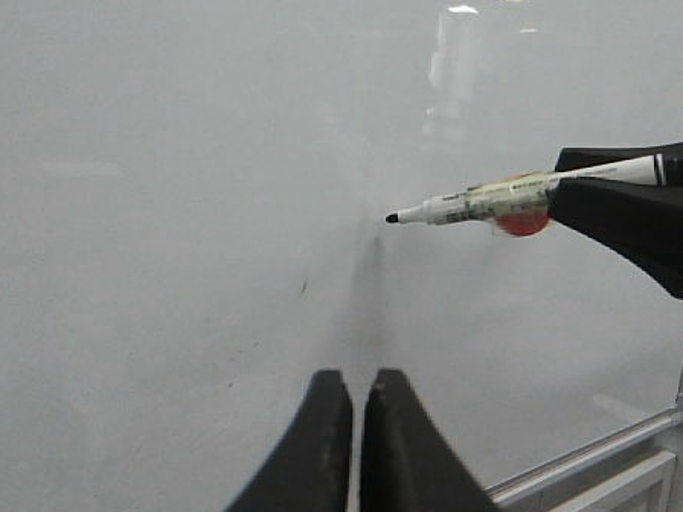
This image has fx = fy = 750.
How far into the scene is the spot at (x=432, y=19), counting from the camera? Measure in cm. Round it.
37cm

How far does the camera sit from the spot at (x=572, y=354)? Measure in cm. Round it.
56cm

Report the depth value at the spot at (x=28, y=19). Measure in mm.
249mm

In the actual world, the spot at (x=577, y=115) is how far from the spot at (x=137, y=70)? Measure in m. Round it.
0.31m

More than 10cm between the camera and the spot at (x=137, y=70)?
yes

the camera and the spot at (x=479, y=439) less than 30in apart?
yes

